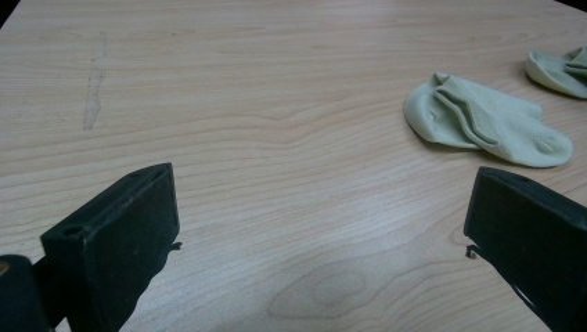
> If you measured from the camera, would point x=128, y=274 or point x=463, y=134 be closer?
Closer: point x=128, y=274
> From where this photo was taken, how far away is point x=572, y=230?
That's 0.061 m.
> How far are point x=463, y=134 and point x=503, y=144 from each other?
Straight line: 0.024 m.
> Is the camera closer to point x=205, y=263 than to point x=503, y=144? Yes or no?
Yes
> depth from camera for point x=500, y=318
Approximately 0.125 m.
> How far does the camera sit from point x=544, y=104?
Around 0.261 m.
